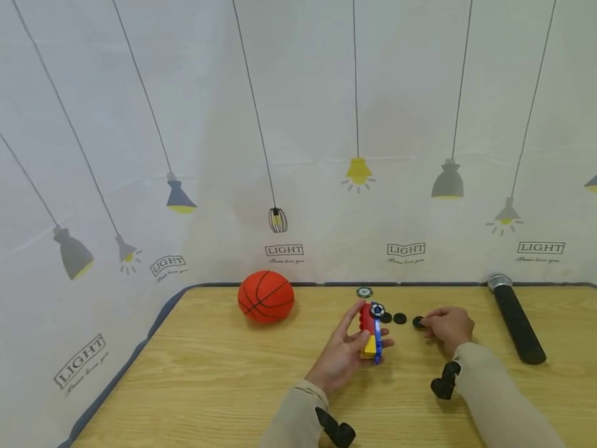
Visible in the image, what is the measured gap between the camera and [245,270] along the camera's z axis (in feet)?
2.648

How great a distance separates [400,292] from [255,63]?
61.2 cm

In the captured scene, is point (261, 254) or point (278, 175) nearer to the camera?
point (278, 175)

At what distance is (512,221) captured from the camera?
623 mm

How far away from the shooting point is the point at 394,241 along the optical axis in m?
0.694

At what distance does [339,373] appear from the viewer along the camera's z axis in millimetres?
472

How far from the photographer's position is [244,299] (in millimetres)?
658

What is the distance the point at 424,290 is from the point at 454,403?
0.291 m

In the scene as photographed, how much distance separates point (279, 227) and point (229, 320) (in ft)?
0.844

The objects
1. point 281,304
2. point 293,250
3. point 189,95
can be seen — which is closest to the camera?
point 189,95

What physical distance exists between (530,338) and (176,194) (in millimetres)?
769

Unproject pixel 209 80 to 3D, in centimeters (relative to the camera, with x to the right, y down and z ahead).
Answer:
(-15.6, -28.0, 56.9)

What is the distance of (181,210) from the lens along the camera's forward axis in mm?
721

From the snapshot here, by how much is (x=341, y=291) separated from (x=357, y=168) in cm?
35.1

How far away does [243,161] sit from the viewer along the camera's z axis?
0.655 m

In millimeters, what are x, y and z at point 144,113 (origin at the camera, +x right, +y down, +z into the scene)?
(-288, -231, 619)

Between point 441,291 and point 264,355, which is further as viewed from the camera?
point 441,291

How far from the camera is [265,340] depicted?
655 millimetres

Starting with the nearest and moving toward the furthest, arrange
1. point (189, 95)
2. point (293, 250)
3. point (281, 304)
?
point (189, 95) < point (281, 304) < point (293, 250)

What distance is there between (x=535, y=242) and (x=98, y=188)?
888 millimetres

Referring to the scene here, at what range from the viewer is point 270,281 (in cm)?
67.5

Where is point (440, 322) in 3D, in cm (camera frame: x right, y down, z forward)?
(25.5, 19.7, 53.8)

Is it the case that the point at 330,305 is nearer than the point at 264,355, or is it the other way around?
the point at 264,355
